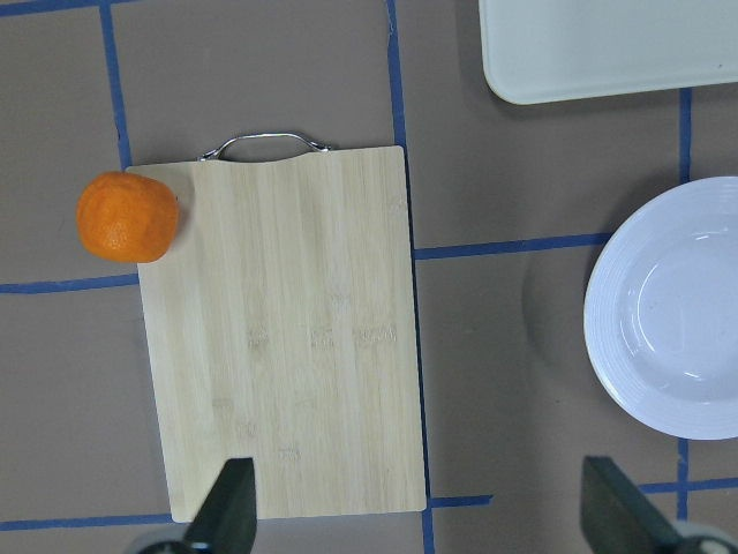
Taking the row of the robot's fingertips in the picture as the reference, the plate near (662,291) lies above it.
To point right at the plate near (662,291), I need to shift 9 in right and 0 in up.
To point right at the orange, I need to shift 8 in left and 3 in up.
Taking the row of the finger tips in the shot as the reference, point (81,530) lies below it.
